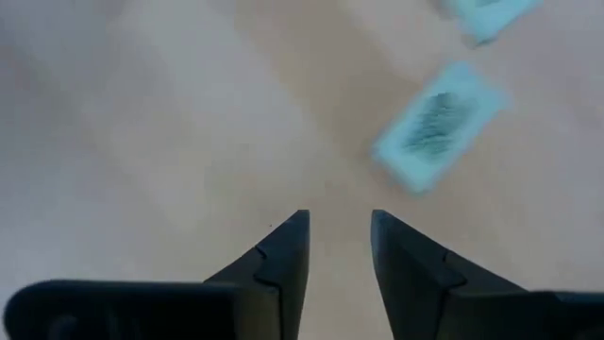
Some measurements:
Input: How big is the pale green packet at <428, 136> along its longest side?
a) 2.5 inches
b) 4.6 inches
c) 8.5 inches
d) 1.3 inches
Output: a)
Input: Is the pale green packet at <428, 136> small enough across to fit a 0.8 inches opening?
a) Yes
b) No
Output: b)
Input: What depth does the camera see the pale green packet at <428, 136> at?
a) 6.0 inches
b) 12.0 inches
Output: a)
